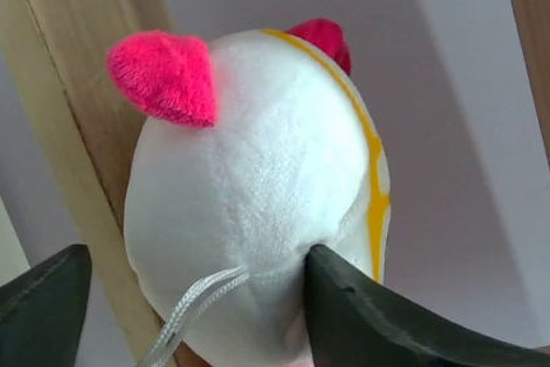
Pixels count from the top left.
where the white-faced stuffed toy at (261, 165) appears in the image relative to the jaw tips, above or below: Above
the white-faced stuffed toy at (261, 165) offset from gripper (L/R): Right: 18 millimetres
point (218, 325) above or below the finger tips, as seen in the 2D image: Below
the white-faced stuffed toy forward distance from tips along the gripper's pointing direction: 6 millimetres
